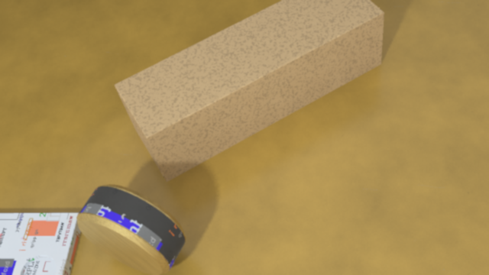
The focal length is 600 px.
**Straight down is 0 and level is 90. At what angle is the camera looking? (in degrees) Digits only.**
37

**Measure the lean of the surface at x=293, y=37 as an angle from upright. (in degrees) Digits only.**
90

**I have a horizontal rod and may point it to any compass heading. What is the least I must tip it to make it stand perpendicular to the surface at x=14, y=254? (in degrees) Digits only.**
90

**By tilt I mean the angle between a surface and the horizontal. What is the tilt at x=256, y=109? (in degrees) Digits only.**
90

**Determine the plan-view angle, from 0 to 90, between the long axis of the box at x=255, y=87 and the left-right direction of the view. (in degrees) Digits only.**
30

